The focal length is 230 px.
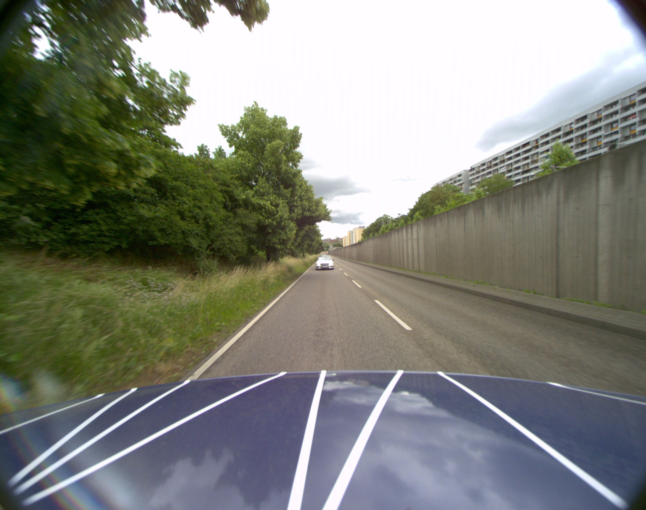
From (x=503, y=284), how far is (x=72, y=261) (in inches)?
505

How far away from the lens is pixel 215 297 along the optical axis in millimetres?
6198

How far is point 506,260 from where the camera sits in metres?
7.57

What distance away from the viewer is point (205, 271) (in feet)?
28.3

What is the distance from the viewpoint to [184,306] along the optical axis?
4.96 meters

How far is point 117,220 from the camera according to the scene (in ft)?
20.4

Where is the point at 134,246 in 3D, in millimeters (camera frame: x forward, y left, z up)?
(7185, 5995, 345)

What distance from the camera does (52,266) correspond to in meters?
5.54

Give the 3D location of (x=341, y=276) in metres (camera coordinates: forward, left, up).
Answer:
(16.79, -1.29, -1.39)

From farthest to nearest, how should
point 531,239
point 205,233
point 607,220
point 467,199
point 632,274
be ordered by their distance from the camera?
point 467,199 → point 205,233 → point 531,239 → point 607,220 → point 632,274

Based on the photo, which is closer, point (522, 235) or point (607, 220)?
point (607, 220)

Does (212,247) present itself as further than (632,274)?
Yes

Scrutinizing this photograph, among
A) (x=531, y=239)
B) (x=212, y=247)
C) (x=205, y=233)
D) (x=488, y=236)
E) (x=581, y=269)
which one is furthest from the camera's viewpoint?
(x=212, y=247)

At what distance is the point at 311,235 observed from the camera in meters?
30.4

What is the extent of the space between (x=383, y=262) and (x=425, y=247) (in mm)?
10219

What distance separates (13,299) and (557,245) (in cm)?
1158

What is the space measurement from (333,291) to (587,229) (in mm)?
7753

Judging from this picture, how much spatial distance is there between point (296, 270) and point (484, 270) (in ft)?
51.0

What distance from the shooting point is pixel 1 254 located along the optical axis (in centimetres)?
512

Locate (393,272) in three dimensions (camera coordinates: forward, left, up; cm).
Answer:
(1682, -513, -113)

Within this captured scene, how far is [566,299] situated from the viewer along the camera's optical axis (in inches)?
224

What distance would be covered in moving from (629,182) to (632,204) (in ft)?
1.43

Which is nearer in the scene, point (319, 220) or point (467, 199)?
point (319, 220)
